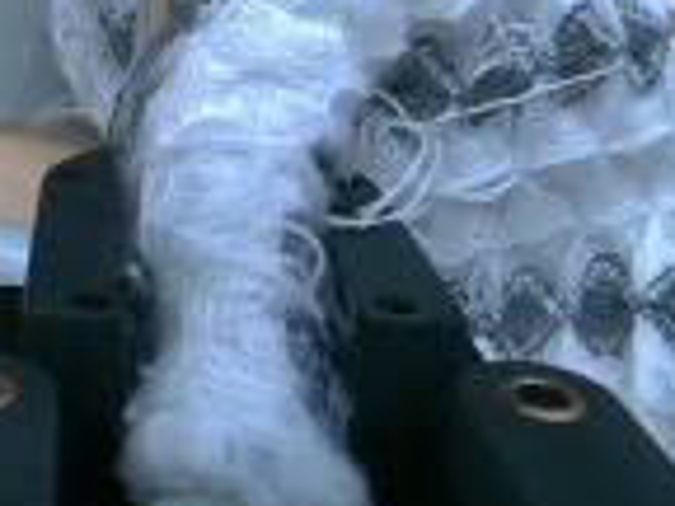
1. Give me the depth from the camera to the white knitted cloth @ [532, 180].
About 112 mm.
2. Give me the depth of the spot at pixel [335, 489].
About 76 mm.
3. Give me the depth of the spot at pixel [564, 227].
About 114 mm.
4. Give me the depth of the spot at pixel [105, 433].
About 78 mm.
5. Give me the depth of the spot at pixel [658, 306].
About 113 mm.
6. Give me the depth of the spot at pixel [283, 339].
About 83 mm.
